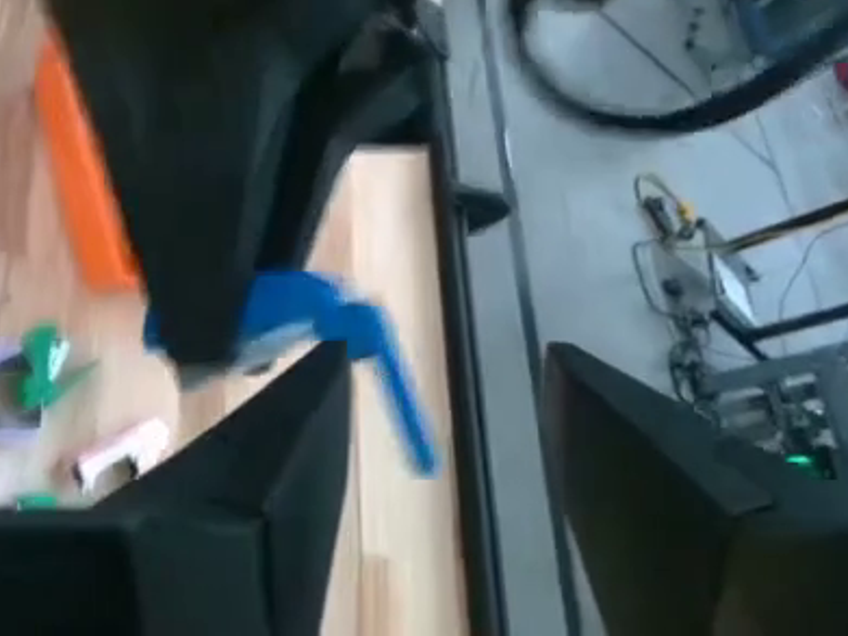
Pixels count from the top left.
finger-to-orange bin @ (94, 226) gap (mm) ... 304
